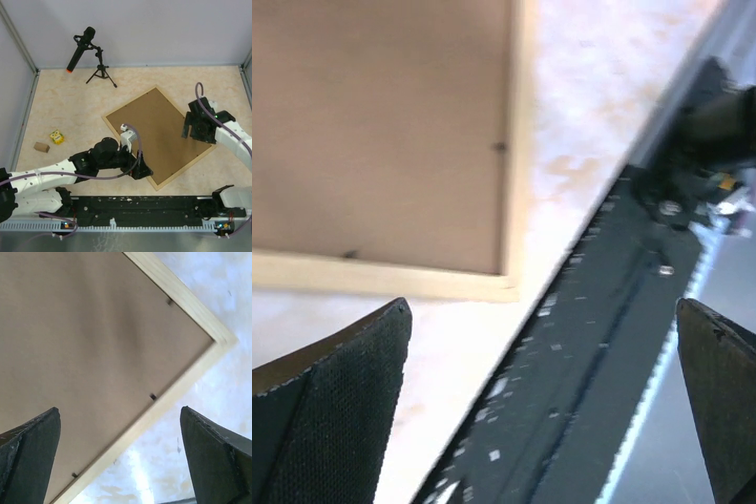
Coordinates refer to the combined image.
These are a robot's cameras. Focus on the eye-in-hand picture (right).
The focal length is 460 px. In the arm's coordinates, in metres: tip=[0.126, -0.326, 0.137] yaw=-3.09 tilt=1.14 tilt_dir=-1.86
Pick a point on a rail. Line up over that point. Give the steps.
Rail: at (301, 272)
Going straight down, the gripper lands at: (409, 315)
Offset right in the picture ≈ -0.056 m
Offset up in the picture ≈ 0.020 m
Picture right, in the arm's axes = (cos(yaw), sin(yaw)) = (cos(-3.09), sin(-3.09)) = (-0.999, -0.052)
Picture up, in the arm's axes = (-sin(yaw), cos(yaw)) = (0.052, -0.999)
Move = offset right * picture right + offset up * picture up = -0.056 * (-0.999, -0.052) + 0.020 * (0.052, -0.999) = (0.057, -0.017) m
Target = tip + move = (0.126, -0.326) + (0.057, -0.017) = (0.183, -0.343) m
Length of the move = sqrt(0.057^2 + (-0.017)^2) = 0.059 m
Lined up before moving (within 0.02 m)? 0.059 >= 0.02, so no
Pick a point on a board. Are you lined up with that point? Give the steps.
Board: at (301, 116)
Going straight down, the gripper lands at: (409, 315)
Offset right in the picture ≈ -0.062 m
Offset up in the picture ≈ 0.096 m
Picture right, in the arm's axes = (cos(yaw), sin(yaw)) = (cos(-3.09), sin(-3.09)) = (-0.999, -0.052)
Picture up, in the arm's axes = (-sin(yaw), cos(yaw)) = (0.052, -0.999)
Move = offset right * picture right + offset up * picture up = -0.062 * (-0.999, -0.052) + 0.096 * (0.052, -0.999) = (0.067, -0.093) m
Target = tip + move = (0.126, -0.326) + (0.067, -0.093) = (0.193, -0.419) m
Length of the move = sqrt(0.067^2 + (-0.093)^2) = 0.115 m
Lined up (within 0.02 m)? 0.115 >= 0.02, so no
